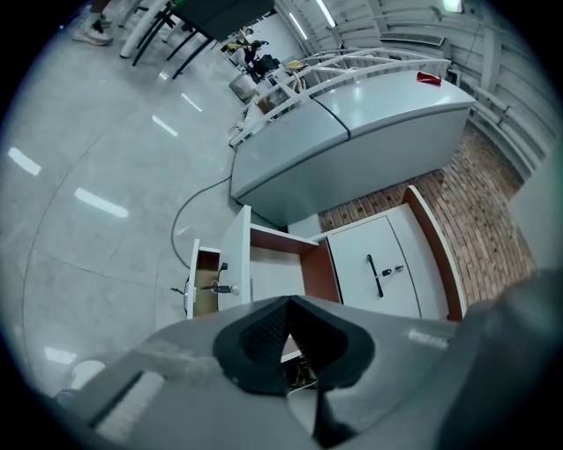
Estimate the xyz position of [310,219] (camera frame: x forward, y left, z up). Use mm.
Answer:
(1010, -221, 45)

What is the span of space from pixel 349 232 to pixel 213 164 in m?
0.768

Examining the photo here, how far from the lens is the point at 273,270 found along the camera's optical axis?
1.260ft

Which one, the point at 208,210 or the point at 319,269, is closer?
the point at 319,269

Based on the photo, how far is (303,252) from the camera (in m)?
0.463

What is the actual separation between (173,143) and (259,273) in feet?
2.327

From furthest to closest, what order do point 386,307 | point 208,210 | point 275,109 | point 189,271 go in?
point 275,109 → point 208,210 → point 189,271 → point 386,307

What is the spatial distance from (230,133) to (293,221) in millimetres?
862

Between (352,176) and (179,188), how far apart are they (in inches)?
32.86

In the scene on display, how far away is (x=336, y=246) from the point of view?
366 millimetres

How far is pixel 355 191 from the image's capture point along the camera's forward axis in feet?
2.524

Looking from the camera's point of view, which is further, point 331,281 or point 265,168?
point 265,168

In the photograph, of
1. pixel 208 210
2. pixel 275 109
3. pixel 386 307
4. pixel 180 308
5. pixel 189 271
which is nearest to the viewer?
pixel 386 307

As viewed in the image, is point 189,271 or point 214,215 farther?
point 214,215

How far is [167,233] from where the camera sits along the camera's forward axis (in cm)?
37.8

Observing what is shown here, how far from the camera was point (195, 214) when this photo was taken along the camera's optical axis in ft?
1.650

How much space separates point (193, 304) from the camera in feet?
0.827

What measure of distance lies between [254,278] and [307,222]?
2.442 ft

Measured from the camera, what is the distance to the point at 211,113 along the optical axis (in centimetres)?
80.7

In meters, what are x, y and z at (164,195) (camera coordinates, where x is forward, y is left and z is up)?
(0.403, 0.438, 0.113)

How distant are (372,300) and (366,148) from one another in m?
0.600

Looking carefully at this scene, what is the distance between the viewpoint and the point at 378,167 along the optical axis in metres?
0.586

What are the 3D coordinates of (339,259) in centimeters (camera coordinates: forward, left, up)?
(34.8, -16.2, -9.8)
